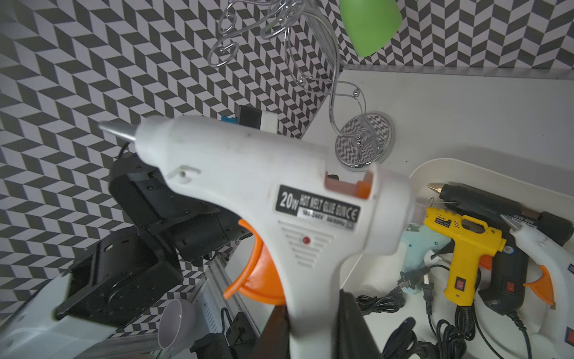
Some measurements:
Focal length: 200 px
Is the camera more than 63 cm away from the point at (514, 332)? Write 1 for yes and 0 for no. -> 0
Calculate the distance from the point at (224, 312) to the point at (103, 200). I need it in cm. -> 36.0
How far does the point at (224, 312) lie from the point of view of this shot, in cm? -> 50.8
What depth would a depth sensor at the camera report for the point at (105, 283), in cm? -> 17.7
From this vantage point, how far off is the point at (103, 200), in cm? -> 40.7
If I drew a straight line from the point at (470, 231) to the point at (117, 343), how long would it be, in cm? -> 80.6
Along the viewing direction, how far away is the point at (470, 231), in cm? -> 27.8
